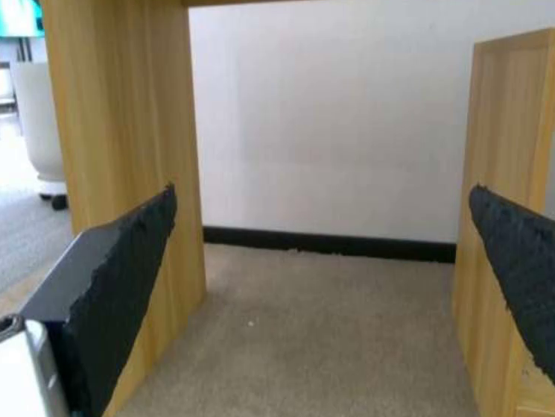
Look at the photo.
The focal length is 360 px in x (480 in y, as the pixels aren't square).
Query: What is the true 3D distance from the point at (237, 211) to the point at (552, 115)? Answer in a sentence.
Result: Taking depth into account, the point at (237, 211) and the point at (552, 115) are 92.9 centimetres apart.
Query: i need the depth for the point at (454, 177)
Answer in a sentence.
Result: The distance between the lens and the point at (454, 177) is 101.6 centimetres.
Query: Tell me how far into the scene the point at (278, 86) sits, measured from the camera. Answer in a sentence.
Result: The z-distance from the camera to the point at (278, 86) is 110.1 centimetres.
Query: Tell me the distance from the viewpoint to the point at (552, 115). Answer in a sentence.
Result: The point at (552, 115) appears at a camera distance of 42.0 centimetres.
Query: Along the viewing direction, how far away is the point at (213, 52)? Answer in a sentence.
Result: The point at (213, 52) has a depth from the camera of 113.3 centimetres.
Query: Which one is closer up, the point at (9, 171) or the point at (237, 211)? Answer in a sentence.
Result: Of the point at (9, 171) and the point at (237, 211), the lower depth value goes to the point at (237, 211).
